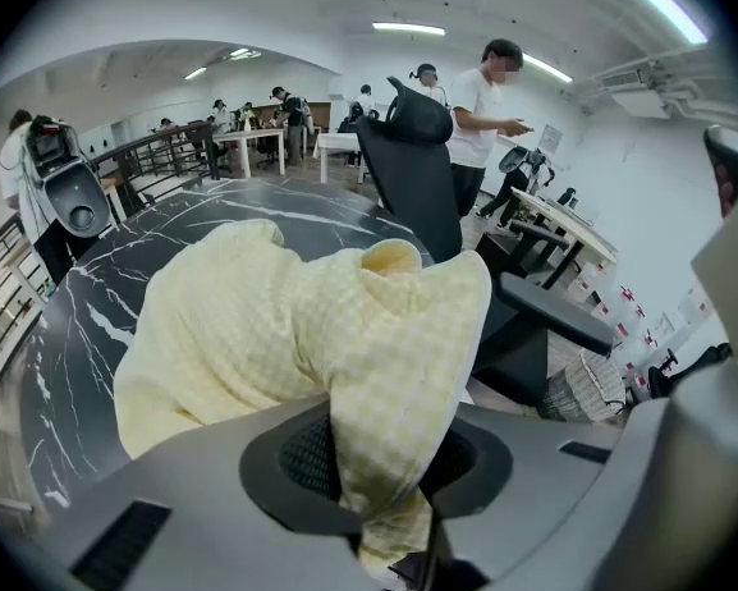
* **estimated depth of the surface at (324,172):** 2.15 metres
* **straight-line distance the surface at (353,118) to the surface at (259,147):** 2.62 metres
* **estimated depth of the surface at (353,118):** 4.14 metres
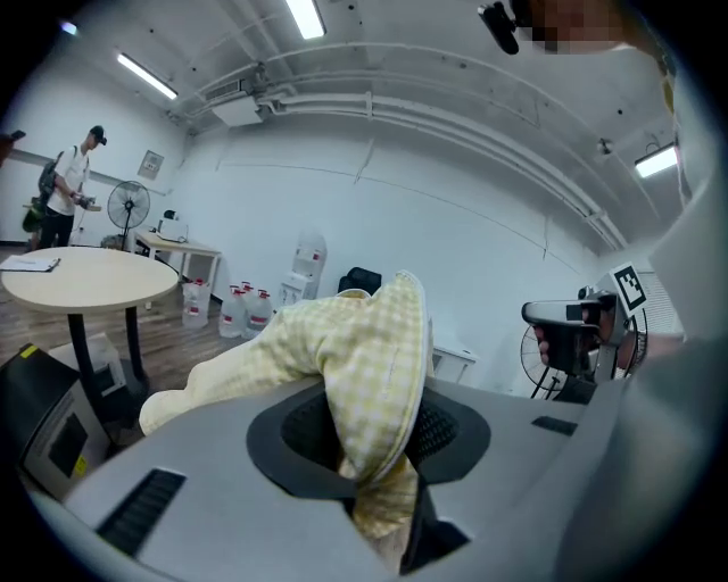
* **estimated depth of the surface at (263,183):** 2.25 metres
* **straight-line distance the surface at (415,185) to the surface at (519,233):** 1.54 metres
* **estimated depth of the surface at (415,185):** 1.97 metres
